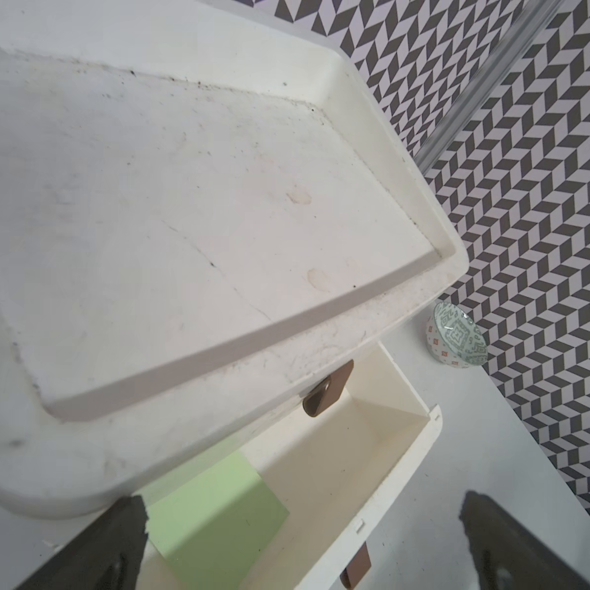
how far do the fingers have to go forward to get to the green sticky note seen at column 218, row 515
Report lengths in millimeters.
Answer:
82 millimeters
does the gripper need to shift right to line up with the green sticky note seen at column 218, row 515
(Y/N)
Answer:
N
